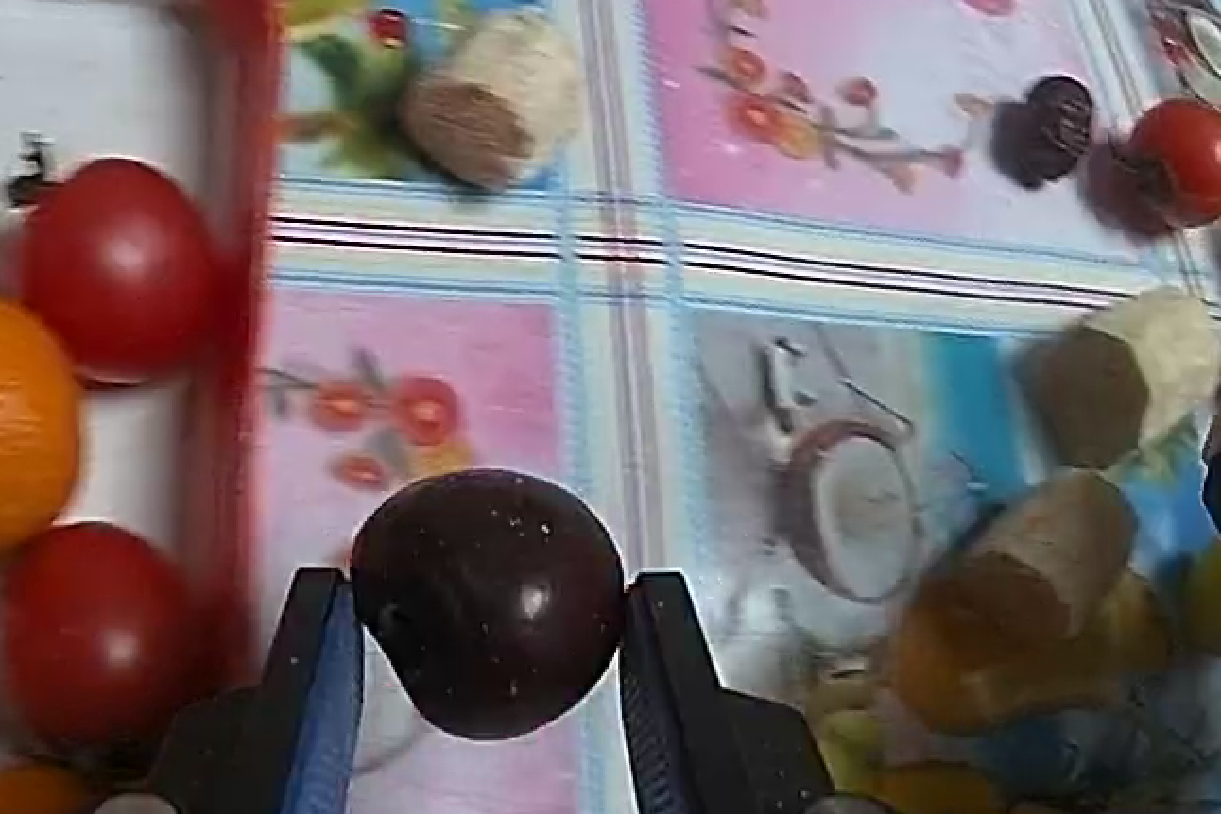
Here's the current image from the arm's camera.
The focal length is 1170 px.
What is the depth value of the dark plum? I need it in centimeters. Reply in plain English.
The camera is separated from the dark plum by 10.8 cm.
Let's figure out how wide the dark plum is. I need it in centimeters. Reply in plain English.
For the dark plum, the width is 2.6 cm.
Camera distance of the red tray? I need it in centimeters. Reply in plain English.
From the lens, the red tray is about 18.0 cm away.
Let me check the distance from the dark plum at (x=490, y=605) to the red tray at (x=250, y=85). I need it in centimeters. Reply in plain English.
distance from the dark plum to the red tray is roughly 10.3 cm
